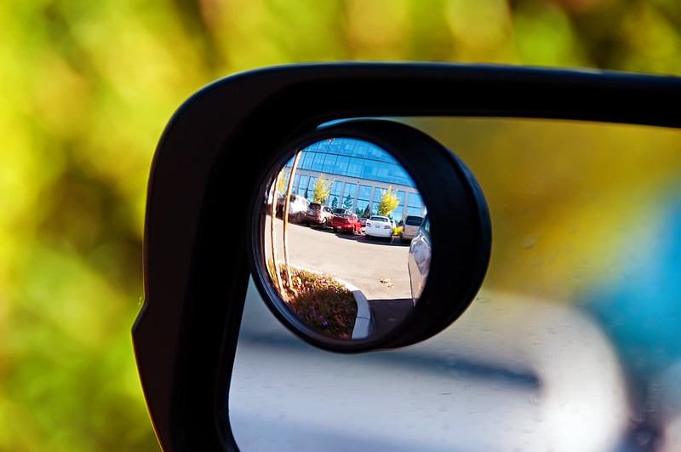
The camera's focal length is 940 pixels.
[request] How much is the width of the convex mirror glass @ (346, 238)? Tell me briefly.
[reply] The convex mirror glass @ (346, 238) has a width of 4.9 centimeters.
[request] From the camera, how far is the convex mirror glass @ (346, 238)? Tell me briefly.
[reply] From the viewpoint of this photo, the convex mirror glass @ (346, 238) is 22.6 centimeters away.
